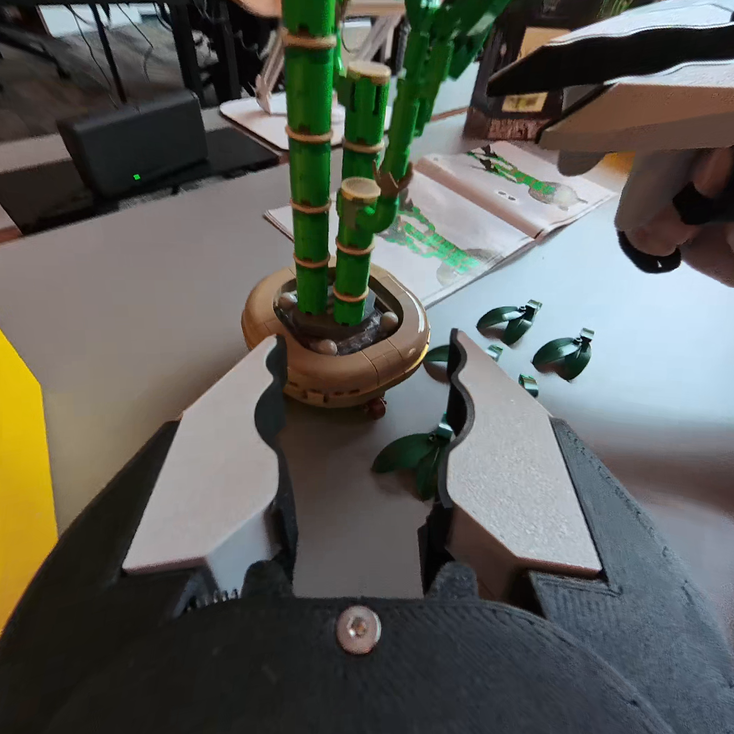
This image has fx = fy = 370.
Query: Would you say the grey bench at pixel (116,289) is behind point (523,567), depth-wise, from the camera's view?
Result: Yep
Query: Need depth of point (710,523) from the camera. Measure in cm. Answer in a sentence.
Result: From the lens, point (710,523) is about 20.2 cm away.
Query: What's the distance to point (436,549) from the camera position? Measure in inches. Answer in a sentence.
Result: Measured from the camera, point (436,549) is 6.8 in away.
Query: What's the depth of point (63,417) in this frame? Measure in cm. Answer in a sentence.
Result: Point (63,417) has a depth from the camera of 20.5 cm.
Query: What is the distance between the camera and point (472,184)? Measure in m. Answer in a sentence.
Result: From the lens, point (472,184) is about 0.416 m away.
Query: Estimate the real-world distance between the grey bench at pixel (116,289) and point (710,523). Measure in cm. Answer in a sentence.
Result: From the grey bench at pixel (116,289) to point (710,523) it is 39.8 cm.
